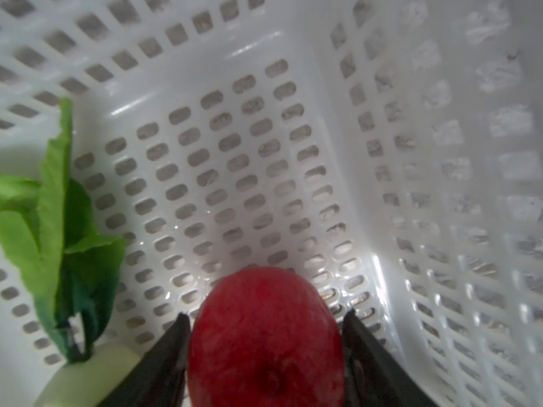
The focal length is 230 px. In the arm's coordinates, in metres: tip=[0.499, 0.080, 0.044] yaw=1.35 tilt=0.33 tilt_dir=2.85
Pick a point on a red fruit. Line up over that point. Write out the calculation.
Red fruit: at (266, 342)
Going straight down, the gripper lands at: (264, 327)
Offset right in the picture ≈ 0.000 m
Offset up in the picture ≈ 0.014 m, after correcting for the viewing angle (in raw pixels, the point is below the landing spot)
Picture right, in the arm's axes = (cos(yaw), sin(yaw)) = (cos(1.35), sin(1.35)) = (0.219, 0.976)
Picture up, in the arm's axes = (-sin(yaw), cos(yaw)) = (-0.976, 0.219)
Move = offset right · picture right + offset up · picture up = 0.000 · (0.219, 0.976) + 0.014 · (-0.976, 0.219) = (-0.014, 0.003) m
Goal = tip + move = (0.499, 0.080) + (-0.014, 0.003) = (0.485, 0.083) m
Distance to move = √((-0.014)² + 0.003²) = 0.014 m
Lined up before the move (within 0.02 m)? 0.014 < 0.02, so yes
